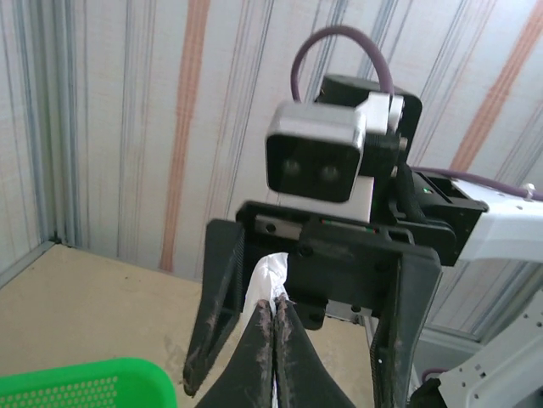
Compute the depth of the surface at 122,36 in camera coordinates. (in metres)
0.574 metres.

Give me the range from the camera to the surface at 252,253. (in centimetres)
19.3 centimetres.

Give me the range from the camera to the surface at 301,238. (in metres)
0.173 metres.

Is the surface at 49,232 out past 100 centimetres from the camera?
Nope.

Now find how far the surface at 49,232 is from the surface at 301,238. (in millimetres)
761 millimetres.

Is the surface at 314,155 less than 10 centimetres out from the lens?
Nope.

